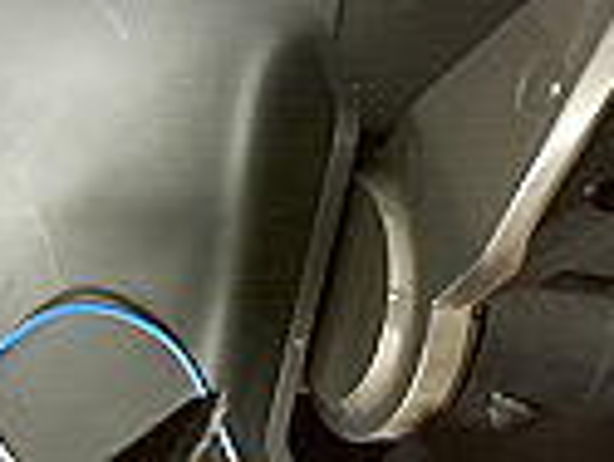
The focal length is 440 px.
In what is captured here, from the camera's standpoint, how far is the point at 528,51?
0.448 ft

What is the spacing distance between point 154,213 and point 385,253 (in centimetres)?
10.8

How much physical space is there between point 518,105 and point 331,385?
0.126 m

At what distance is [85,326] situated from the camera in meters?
0.194

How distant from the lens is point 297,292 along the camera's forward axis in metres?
0.194

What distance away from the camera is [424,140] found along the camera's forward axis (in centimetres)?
16.5

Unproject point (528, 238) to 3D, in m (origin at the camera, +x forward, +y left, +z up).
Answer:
(0.132, -0.065, -0.002)

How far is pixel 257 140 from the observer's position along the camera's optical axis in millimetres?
209

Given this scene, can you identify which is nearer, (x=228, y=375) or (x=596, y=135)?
(x=596, y=135)

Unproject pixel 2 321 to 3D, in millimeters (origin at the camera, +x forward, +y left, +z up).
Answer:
(182, 132, -39)

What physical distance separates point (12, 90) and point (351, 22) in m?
0.177

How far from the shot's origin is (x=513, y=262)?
0.134m

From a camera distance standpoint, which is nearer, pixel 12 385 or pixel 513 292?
pixel 513 292

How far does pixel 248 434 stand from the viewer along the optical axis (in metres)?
0.213

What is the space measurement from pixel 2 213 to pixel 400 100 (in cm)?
21.6

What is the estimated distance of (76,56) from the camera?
0.183m

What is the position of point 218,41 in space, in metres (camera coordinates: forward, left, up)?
(0.203, 0.041, 0.087)

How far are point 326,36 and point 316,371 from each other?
158 mm

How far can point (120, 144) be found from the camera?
0.632ft

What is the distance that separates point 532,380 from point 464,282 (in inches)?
2.21

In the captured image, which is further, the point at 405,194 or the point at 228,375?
the point at 228,375

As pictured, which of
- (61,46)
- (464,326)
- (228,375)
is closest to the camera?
(464,326)

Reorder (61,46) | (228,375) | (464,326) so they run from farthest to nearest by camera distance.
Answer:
(228,375) > (61,46) > (464,326)
